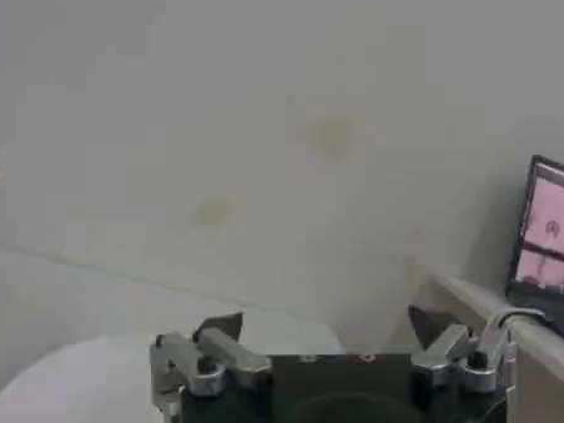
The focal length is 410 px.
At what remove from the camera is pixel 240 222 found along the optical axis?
689mm

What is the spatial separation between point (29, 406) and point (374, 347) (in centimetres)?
58.5

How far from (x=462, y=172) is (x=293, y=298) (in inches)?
15.11

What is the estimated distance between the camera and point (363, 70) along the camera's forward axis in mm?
670

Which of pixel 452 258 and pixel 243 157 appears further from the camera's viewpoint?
pixel 452 258

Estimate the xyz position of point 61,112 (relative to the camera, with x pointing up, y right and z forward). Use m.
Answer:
(0.145, -0.325, 0.624)

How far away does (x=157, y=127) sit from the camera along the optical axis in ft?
2.116

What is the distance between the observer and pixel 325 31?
65.1 centimetres

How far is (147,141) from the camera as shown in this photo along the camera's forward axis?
2.121 ft

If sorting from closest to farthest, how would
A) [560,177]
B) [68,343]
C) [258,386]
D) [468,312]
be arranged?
[258,386] < [68,343] < [468,312] < [560,177]

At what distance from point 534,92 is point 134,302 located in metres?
0.772

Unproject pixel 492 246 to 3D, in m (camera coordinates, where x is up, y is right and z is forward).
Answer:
(-0.068, 0.410, 0.765)

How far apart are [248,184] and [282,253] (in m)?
0.134

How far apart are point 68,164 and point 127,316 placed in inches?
10.06

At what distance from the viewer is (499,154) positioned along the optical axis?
0.731 metres

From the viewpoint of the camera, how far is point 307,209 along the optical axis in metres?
0.701

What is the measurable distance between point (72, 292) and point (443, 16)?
2.352 ft

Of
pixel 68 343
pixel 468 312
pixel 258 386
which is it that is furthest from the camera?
pixel 468 312

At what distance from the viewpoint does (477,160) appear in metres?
0.727

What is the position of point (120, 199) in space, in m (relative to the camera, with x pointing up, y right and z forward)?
(0.019, -0.253, 0.657)

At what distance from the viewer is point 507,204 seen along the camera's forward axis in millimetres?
752

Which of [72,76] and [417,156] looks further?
[417,156]

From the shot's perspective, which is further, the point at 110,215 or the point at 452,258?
the point at 452,258
